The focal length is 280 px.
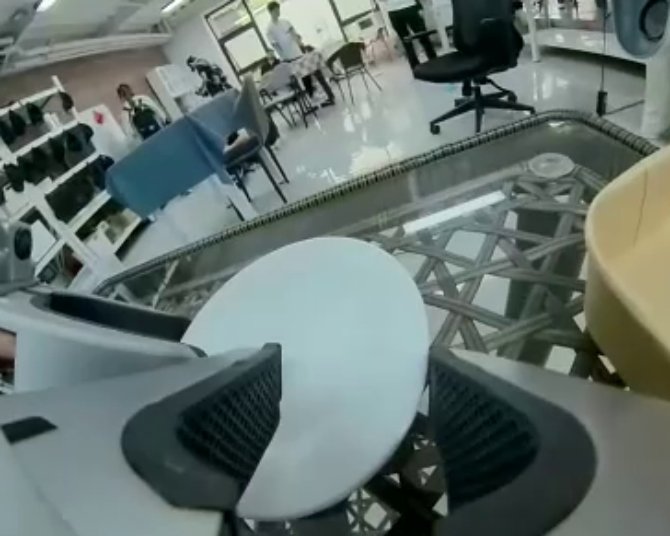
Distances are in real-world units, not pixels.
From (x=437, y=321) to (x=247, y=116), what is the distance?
1.597 meters

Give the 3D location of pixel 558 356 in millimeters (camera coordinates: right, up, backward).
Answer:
(91, -40, -96)

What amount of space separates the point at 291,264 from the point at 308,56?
370.2 centimetres

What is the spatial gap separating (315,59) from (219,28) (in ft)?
9.171

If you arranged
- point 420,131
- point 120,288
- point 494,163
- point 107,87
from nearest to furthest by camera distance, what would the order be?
point 494,163 < point 120,288 < point 420,131 < point 107,87

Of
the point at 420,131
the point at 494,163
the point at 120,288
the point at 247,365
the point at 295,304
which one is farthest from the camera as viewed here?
the point at 420,131

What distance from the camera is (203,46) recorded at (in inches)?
155.79

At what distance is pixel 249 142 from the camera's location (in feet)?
4.705

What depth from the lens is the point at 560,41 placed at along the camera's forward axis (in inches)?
63.94

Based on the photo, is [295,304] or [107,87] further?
[107,87]

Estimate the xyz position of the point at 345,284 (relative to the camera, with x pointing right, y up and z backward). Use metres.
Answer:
(0.005, -0.008, -0.130)

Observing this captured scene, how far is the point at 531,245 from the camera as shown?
0.131 meters

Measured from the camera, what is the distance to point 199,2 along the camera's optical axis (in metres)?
3.376

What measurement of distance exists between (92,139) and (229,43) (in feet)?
11.114

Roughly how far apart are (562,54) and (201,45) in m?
5.761

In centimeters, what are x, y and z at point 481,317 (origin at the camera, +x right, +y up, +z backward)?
(6.8, -2.5, -12.3)

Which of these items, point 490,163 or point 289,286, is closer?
point 289,286

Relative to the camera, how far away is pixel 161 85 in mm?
3823

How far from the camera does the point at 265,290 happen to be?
0.146 meters

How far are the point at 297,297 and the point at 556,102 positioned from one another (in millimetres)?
2092

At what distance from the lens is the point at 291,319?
13.6 centimetres

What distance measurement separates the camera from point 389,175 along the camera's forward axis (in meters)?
0.224

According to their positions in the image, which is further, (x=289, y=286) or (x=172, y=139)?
(x=172, y=139)
